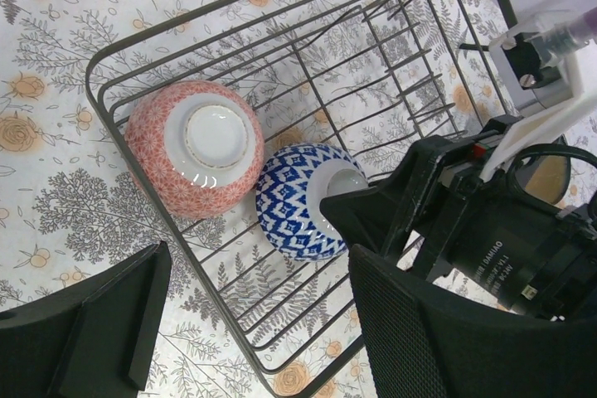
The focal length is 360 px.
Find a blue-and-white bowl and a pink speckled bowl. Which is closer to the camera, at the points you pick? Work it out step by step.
Blue-and-white bowl: at (310, 172), depth ≈ 29.6 cm
Pink speckled bowl: at (193, 136), depth ≈ 24.7 cm
Comparison: 24.7 < 29.6
Closer to the camera: pink speckled bowl
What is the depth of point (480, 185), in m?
0.17
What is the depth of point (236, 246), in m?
0.34
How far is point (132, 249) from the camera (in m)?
0.30
